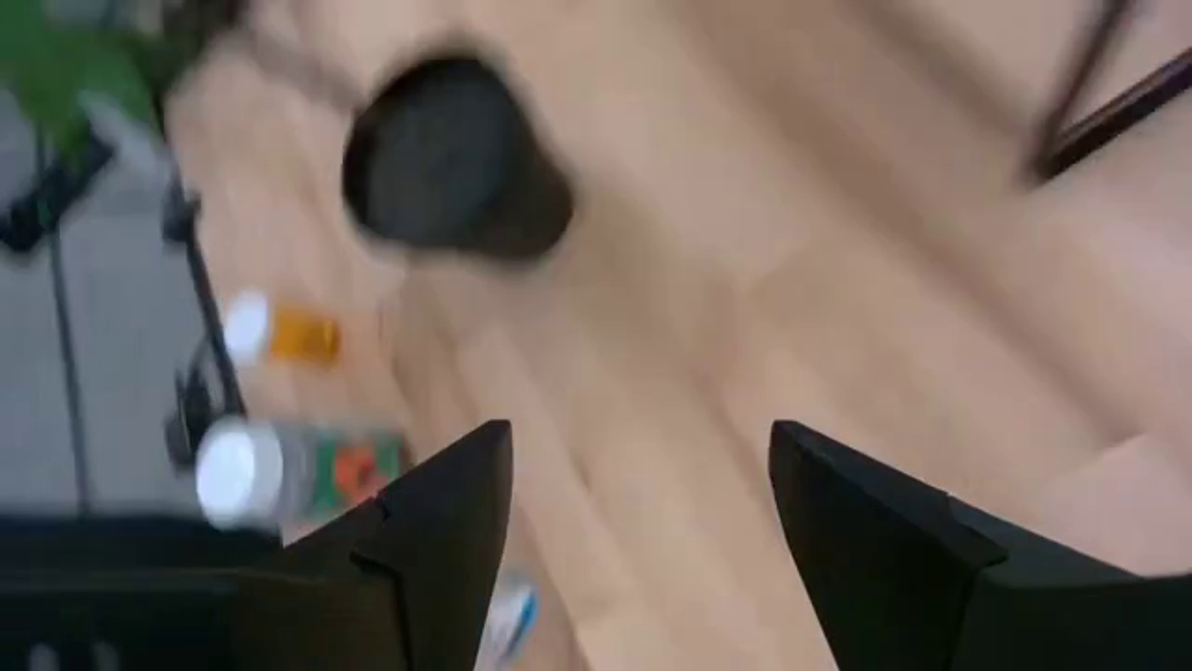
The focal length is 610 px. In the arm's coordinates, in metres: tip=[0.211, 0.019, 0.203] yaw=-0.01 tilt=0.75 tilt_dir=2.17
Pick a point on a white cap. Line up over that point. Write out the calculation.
White cap: pixel (237, 476)
Going straight down, the gripper lands at: (824, 467)
Error right in the picture ~ -0.278 m
Error up in the picture ~ -0.004 m
Picture right, in the arm's axes = (cos(yaw), sin(yaw)) = (cos(-0.01), sin(-0.01)) = (1.000, -0.010)
Picture up, in the arm's axes = (-sin(yaw), cos(yaw)) = (0.010, 1.000)
Move = error right * picture right + error up * picture up = -0.278 * (1.000, -0.010) + (-0.004) * (0.010, 1.000) = (-0.278, -0.001) m
New position = tip + move = (0.211, 0.019) + (-0.278, -0.001) = (-0.067, 0.018) m
Distance to move = sqrt((-0.278)**2 + (-0.001)**2) = 0.278 m
Lined up already (within 0.02 m)? 0.278 >= 0.02, so no
